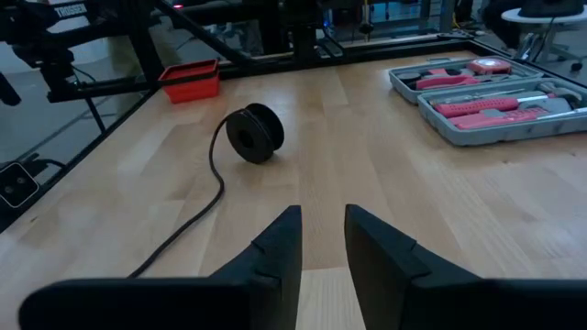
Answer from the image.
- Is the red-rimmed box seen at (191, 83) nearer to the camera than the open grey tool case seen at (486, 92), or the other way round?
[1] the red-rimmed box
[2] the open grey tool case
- [2] the open grey tool case
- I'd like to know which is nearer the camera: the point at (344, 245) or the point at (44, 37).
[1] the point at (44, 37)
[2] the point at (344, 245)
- [2] the point at (344, 245)
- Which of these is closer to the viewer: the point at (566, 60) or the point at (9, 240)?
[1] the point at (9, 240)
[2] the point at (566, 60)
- [1] the point at (9, 240)
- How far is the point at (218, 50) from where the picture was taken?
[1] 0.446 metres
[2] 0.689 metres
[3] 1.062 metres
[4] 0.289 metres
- [2] 0.689 metres
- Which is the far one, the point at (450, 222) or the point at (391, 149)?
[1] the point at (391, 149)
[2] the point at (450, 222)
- [1] the point at (391, 149)
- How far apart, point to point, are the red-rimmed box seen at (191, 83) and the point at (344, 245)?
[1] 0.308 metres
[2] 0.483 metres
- [2] 0.483 metres
